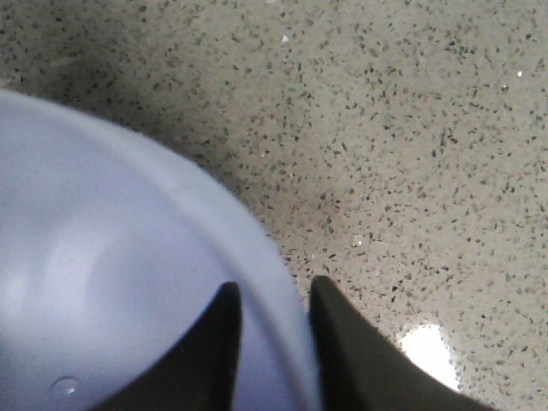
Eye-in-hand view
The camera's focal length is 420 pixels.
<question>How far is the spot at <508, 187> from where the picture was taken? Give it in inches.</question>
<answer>7 in</answer>
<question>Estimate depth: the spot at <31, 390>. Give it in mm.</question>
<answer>171 mm</answer>
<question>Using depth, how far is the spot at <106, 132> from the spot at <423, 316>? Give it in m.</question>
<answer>0.15 m</answer>
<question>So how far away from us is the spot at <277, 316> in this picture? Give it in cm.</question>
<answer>14 cm</answer>
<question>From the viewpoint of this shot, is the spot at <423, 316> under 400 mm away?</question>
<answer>yes</answer>
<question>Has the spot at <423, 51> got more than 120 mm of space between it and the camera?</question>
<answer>yes</answer>
